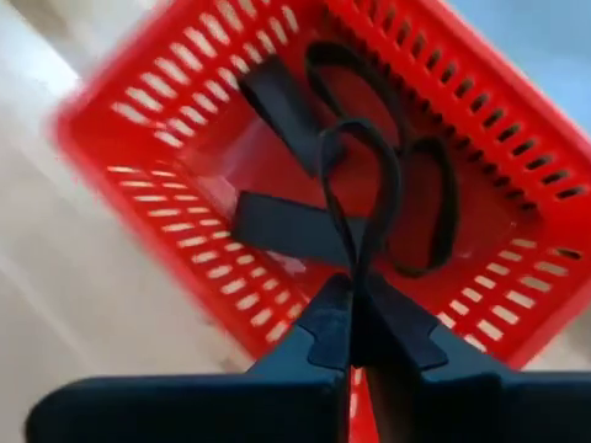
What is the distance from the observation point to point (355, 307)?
3.29 inches

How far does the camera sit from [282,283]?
16.1cm

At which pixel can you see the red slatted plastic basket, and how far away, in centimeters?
[166, 123], 15.6 centimeters

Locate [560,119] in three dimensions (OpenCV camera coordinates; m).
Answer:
(0.076, -0.029, 0.108)

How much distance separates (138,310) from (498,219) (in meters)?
0.158

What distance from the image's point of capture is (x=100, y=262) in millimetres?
185

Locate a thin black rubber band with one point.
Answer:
(360, 185)

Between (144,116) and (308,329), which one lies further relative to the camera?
(144,116)

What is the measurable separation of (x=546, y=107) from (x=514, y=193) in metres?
0.047

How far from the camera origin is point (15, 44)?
19.4 cm

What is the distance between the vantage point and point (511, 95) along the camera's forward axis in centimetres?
11.4

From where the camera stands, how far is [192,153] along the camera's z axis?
0.174m

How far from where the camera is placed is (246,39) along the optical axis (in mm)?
152

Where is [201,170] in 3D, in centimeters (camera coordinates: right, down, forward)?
(-4.0, -2.2, 17.4)

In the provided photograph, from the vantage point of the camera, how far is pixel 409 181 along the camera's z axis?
0.522 ft

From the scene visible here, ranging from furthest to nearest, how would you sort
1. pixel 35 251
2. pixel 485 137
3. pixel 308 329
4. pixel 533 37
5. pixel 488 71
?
pixel 35 251, pixel 533 37, pixel 485 137, pixel 488 71, pixel 308 329

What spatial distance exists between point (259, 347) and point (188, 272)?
0.099ft

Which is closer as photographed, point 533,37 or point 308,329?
point 308,329

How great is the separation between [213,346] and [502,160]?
139 mm
